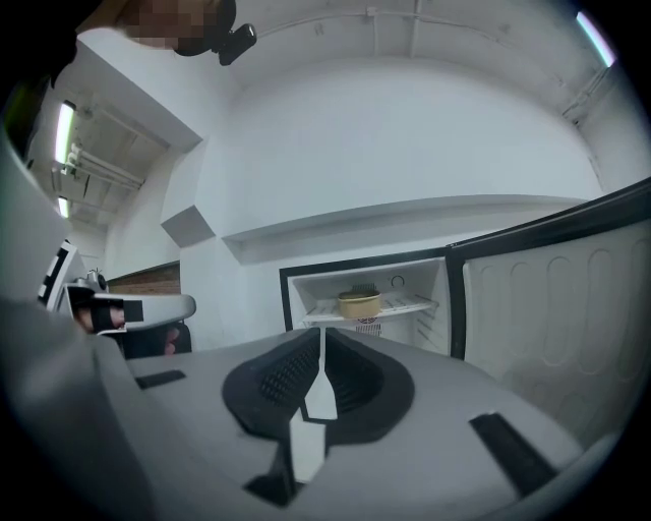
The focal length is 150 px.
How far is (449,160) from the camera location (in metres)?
0.561

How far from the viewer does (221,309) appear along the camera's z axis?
68.4 centimetres

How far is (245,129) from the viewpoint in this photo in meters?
0.825

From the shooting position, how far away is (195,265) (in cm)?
74.6

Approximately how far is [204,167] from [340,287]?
3.126ft

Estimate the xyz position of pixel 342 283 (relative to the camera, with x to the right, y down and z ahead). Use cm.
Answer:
(5.7, 9.4, 54.8)

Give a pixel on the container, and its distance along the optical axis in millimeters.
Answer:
[359, 302], 357 millimeters

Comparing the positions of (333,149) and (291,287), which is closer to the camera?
(291,287)

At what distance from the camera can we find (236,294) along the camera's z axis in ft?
2.653

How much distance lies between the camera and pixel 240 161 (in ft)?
2.593

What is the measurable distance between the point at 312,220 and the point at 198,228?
2.119 feet

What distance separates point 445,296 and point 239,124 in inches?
60.53

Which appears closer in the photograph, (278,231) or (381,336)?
(381,336)

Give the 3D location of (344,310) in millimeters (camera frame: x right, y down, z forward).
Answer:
(45, 136, 376)

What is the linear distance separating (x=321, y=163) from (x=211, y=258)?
0.765 meters

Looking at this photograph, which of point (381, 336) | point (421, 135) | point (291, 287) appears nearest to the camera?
point (291, 287)

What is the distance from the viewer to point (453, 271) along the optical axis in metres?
0.260

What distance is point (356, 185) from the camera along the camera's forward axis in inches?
25.05
